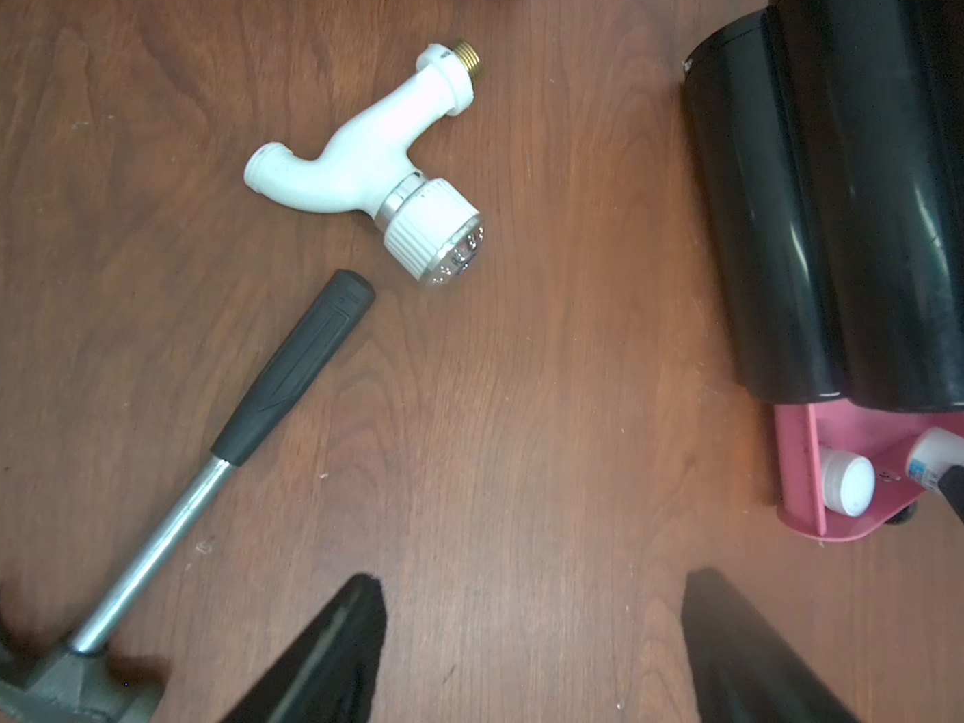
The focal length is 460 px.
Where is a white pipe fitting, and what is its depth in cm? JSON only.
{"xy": [364, 174], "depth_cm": 18.2}
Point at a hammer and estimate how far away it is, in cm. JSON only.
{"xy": [58, 687], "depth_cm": 14.0}
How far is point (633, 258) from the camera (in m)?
0.26
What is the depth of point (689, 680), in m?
0.26
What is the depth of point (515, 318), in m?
0.23
